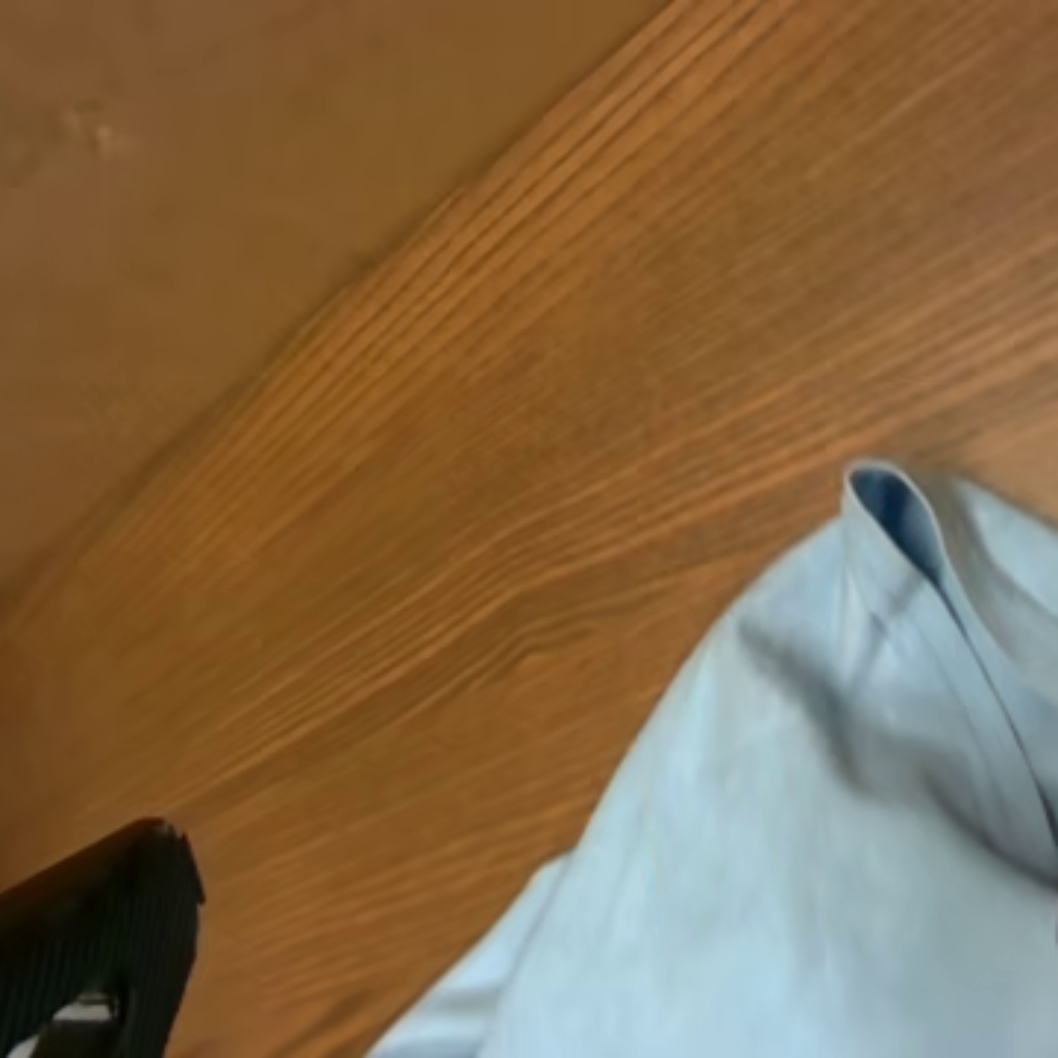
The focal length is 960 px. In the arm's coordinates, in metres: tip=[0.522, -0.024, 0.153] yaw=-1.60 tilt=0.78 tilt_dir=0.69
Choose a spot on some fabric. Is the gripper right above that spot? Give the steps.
Fabric: pixel (953, 700)
Spot straight below the gripper: (994, 745)
Gap right in the image ~ -0.009 m
Gap up in the image ~ 0.011 m
Image right, in the arm's axes = (cos(yaw), sin(yaw)) = (cos(-1.60), sin(-1.60)) = (-0.029, -1.000)
Image up, in the arm's axes = (-sin(yaw), cos(yaw)) = (1.000, -0.029)
Move = gap right * image right + gap up * image up = -0.009 * (-0.029, -1.000) + 0.011 * (1.000, -0.029) = (0.011, 0.009) m
Goal = tip + move = (0.522, -0.024) + (0.011, 0.009) = (0.533, -0.015) m
Length of the move = sqrt(0.011**2 + 0.009**2) = 0.014 m
Lined up (within 0.02 m)? 0.014 < 0.02, so yes
